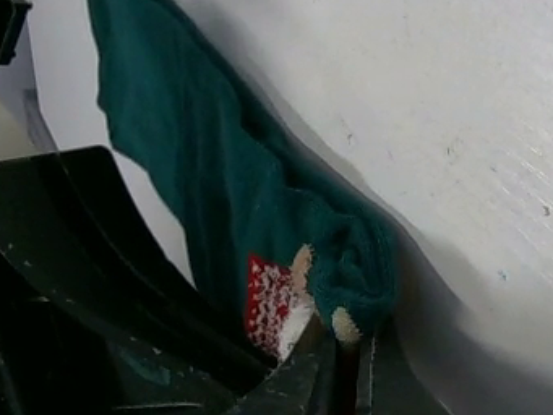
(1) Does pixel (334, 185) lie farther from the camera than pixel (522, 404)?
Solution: yes
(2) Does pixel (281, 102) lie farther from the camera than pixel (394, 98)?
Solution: yes
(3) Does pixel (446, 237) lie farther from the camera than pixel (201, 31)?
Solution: no
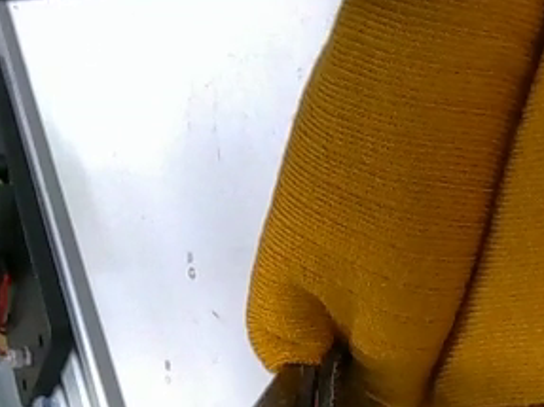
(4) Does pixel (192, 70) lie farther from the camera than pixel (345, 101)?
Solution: yes
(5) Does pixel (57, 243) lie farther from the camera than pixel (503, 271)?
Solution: yes
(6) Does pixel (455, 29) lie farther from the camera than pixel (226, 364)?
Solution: no
